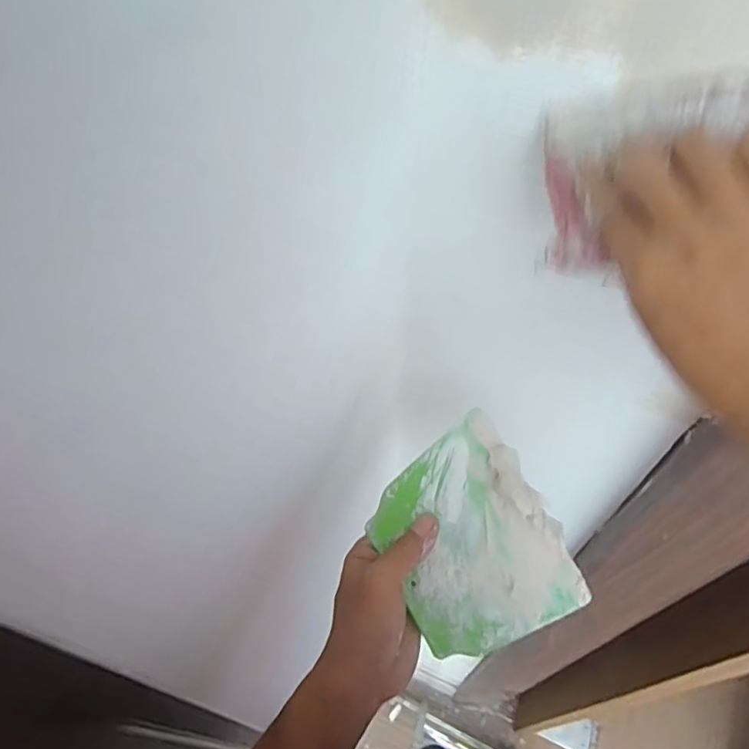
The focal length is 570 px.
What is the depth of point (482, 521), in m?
0.437
